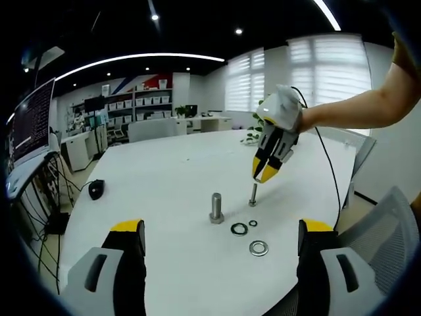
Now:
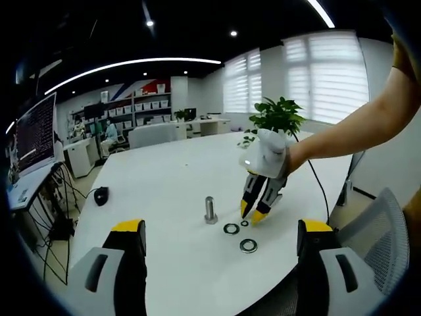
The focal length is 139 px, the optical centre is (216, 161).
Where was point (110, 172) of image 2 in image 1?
[107, 165]
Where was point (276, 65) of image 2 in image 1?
[280, 65]
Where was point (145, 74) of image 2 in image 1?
[147, 68]
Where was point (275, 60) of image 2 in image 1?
[279, 60]
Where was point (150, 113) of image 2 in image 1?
[150, 108]
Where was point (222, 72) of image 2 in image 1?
[224, 70]
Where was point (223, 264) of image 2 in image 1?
[232, 268]
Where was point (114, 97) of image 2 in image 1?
[115, 91]
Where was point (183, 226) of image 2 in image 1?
[185, 225]
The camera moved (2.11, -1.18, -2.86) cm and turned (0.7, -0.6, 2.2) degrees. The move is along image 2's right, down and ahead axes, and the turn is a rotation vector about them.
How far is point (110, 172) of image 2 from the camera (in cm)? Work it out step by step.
Match in image 1: (107, 165)
Lens distortion: too large to triangulate
Estimated depth: about 57.4 cm
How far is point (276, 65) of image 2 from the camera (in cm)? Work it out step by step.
Match in image 1: (280, 65)
Lens distortion: too large to triangulate
Estimated depth: about 219.3 cm
